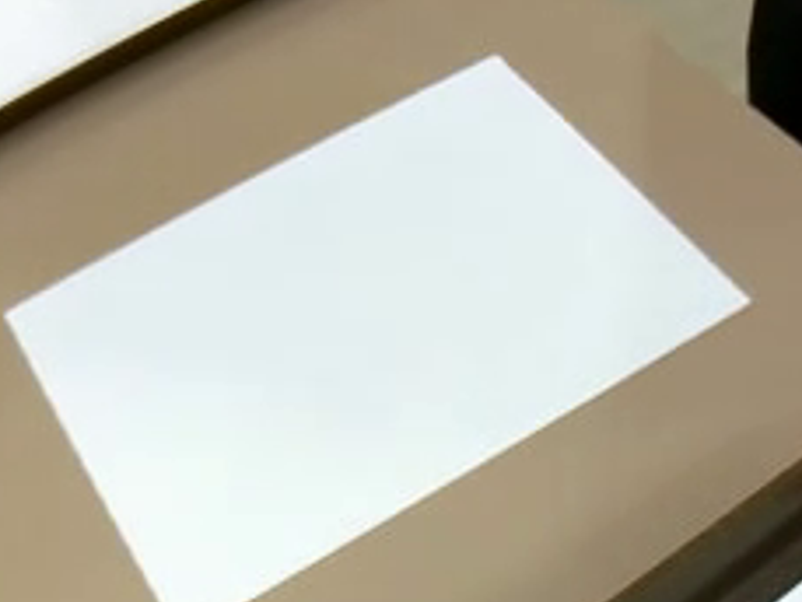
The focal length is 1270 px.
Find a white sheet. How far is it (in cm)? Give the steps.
Position in the image: (408, 299)
Endpoints: (93, 476), (614, 173)
Size in the image = √((614 - 93)² + (476 - 173)²) = 603 px
Physical size ≈ 29.0 cm
Depth = focal length × physical size / size in the image = 1270 × 29.0 / 603 = 61.1 cm
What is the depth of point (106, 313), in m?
0.599
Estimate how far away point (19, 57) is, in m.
0.702
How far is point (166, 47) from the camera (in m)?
0.693
